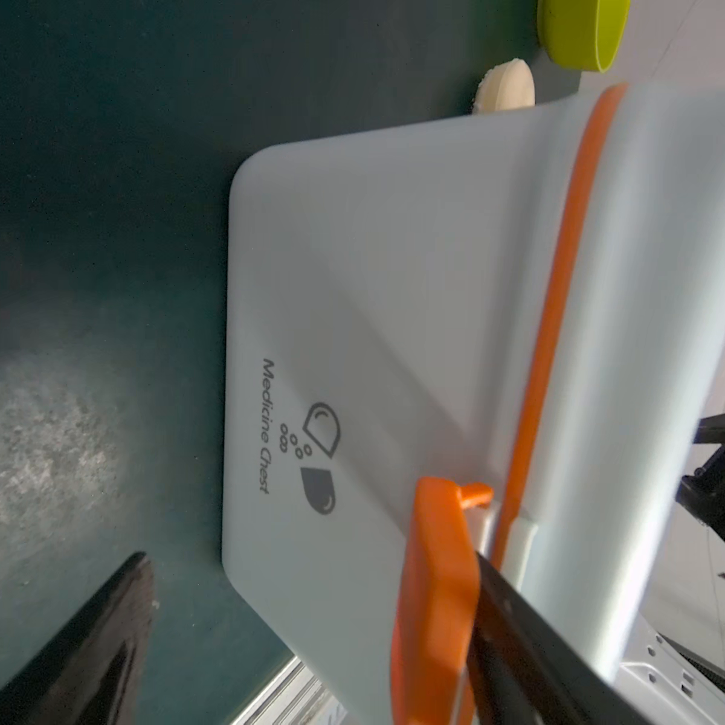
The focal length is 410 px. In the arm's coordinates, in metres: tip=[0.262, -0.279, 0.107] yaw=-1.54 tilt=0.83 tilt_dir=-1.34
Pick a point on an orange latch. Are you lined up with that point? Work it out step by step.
Orange latch: at (432, 602)
Where the gripper would land if it went straight down: (304, 581)
Error right in the picture ≈ 0.005 m
Error up in the picture ≈ 0.010 m, after correcting for the viewing angle (in raw pixels, the point is below the landing spot)
Picture right, in the arm's axes = (cos(yaw), sin(yaw)) = (cos(-1.54), sin(-1.54)) = (0.031, -1.000)
Picture up, in the arm's axes = (-sin(yaw), cos(yaw)) = (1.000, 0.031)
Move = error right × picture right + error up × picture up = 0.005 × (0.031, -1.000) + 0.010 × (1.000, 0.031) = (0.010, -0.005) m
Goal = tip + move = (0.262, -0.279) + (0.010, -0.005) = (0.272, -0.284) m
Length of the move = √(0.010² + (-0.005)²) = 0.011 m
Lined up (within 0.02 m)? 0.011 < 0.02, so yes
